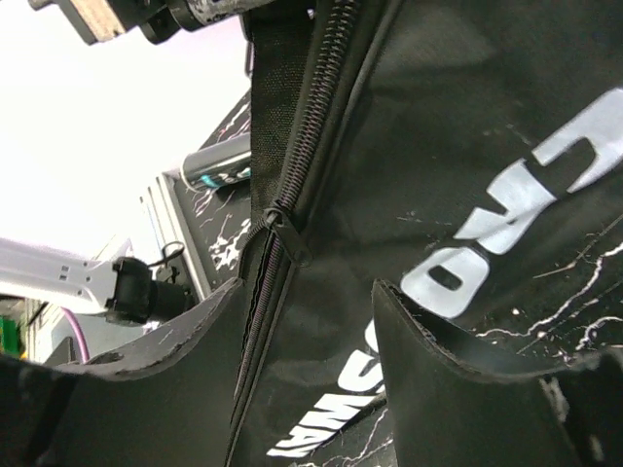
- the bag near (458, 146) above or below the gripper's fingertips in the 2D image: Above
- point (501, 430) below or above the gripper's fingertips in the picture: Below
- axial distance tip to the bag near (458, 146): 4 centimetres
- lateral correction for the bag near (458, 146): Right
